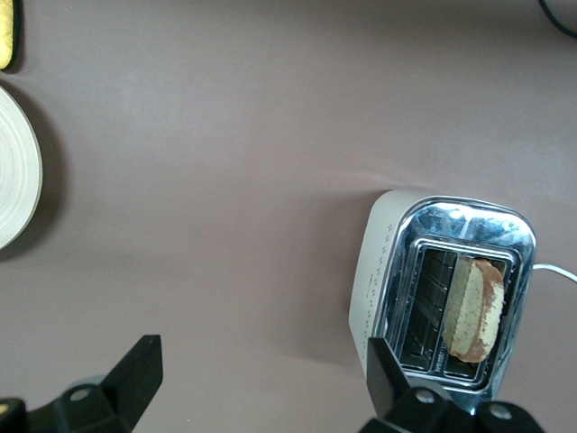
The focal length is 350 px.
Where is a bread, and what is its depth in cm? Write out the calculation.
Position in the image: (473, 308)
Edges: (464, 361), (483, 259)
Span in pixels = √((483 - 464)² + (361 - 259)²) = 104 px
True span ≈ 10.5 cm
Distance from the camera = focal length · true span / span in pixels = 350 · 10.5 / 104 = 35.3 cm
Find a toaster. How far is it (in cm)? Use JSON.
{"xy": [419, 232], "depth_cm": 36.3}
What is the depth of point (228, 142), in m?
0.535
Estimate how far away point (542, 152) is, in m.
0.525
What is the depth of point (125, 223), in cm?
55.5
